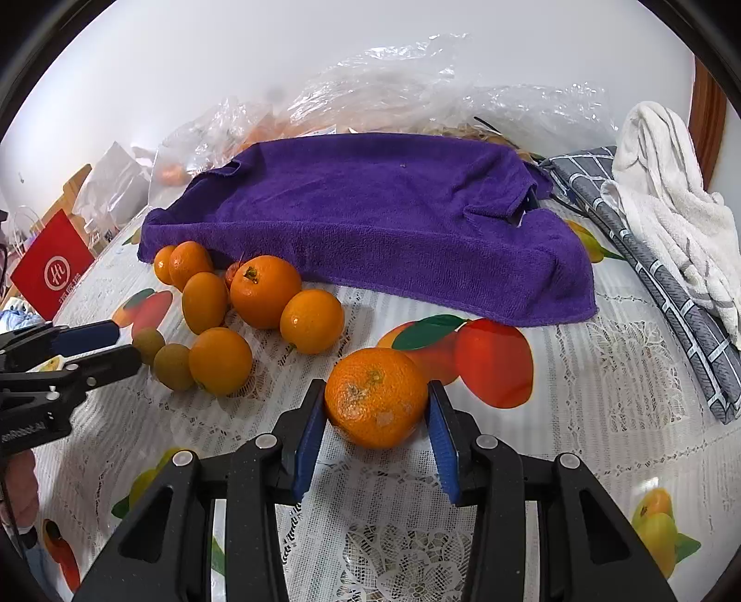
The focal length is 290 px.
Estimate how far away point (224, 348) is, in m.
0.12
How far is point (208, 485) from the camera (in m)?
0.06
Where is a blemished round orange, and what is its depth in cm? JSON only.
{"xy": [376, 397], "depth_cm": 9.8}
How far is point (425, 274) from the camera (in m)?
0.15
